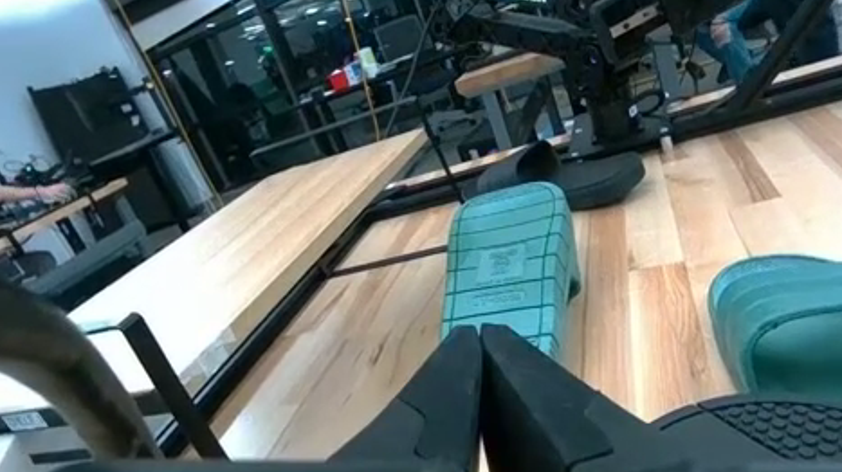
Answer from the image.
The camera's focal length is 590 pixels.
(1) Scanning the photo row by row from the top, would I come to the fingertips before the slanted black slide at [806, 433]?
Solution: yes
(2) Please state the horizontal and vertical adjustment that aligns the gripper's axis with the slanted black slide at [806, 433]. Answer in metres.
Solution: 0.119 metres to the right; 0.072 metres down
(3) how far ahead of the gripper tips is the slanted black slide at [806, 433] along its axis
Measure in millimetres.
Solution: 70 millimetres
